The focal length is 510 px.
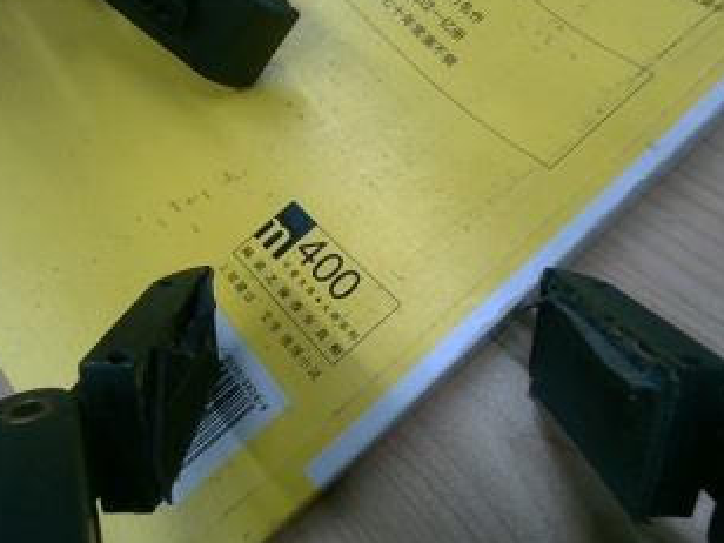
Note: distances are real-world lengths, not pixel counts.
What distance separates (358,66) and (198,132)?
0.138 feet

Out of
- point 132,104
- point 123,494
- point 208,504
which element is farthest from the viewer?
point 132,104

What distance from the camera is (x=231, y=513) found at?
84 millimetres

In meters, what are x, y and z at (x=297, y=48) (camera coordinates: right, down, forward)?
(-0.017, -0.057, 0.130)

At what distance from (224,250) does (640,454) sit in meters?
0.079

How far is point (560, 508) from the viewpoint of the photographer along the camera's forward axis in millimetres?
96

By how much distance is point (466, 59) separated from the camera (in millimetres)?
116

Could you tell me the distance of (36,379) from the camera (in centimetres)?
10.6

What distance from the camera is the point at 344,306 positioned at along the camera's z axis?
0.094 meters

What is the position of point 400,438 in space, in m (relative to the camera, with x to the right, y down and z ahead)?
(0.008, 0.035, 0.107)

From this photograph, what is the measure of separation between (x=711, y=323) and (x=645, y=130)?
43mm

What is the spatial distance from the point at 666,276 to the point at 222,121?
0.107m

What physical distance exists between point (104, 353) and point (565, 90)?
0.097 m

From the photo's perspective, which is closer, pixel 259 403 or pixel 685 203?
pixel 259 403

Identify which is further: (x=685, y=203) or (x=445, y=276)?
(x=685, y=203)

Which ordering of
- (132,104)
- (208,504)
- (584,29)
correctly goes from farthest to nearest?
(132,104) > (584,29) > (208,504)

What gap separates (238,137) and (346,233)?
41 mm

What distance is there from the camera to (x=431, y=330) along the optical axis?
0.090m

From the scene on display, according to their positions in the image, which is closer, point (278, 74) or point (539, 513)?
point (539, 513)

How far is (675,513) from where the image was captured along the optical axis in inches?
2.55

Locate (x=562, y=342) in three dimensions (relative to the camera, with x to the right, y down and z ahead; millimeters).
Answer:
(30, 11, 79)

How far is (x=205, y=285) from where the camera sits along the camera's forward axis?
0.086 meters

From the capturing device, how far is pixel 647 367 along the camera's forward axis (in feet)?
0.216
